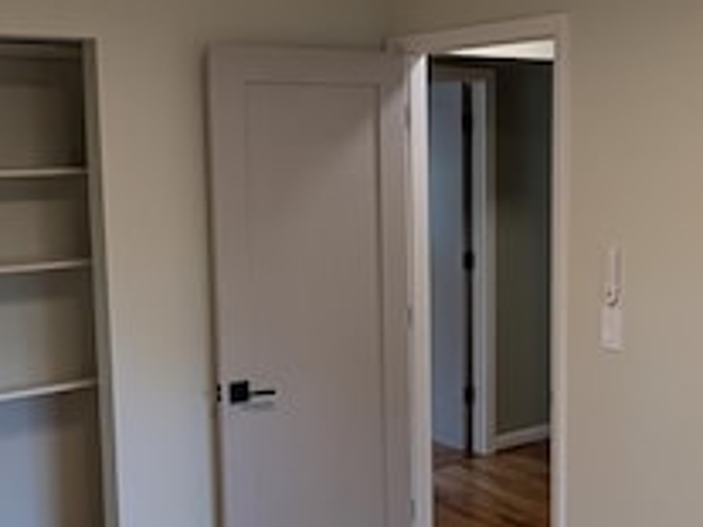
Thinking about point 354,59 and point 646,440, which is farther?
point 354,59

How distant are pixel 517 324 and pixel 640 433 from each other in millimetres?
2939

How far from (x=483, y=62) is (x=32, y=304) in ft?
9.38

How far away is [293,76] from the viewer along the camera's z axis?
3.63 metres

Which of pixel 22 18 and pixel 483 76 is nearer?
pixel 22 18

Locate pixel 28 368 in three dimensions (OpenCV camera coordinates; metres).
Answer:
(-1.18, 0.39, 3.99)

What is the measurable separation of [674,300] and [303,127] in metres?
1.41

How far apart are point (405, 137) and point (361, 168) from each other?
9.2 inches

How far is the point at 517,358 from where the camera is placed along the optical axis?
6068 mm

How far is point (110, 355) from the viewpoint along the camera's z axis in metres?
3.49

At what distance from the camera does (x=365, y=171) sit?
383 cm

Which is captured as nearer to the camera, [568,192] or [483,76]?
[568,192]

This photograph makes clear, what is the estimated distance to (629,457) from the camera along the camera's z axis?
3158mm

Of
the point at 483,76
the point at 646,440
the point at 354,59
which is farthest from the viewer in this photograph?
the point at 483,76

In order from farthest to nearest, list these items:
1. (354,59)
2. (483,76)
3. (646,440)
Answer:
(483,76) → (354,59) → (646,440)

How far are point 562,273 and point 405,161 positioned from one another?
2.88 feet

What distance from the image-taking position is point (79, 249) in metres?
4.04

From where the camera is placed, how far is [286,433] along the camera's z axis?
3772mm

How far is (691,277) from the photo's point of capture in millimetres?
2918

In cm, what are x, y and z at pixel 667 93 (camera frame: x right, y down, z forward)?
(89, -47, 294)

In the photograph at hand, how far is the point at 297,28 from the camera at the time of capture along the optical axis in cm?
379

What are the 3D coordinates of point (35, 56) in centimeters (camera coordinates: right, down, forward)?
(-112, -74, 388)

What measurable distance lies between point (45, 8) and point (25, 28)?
9 centimetres
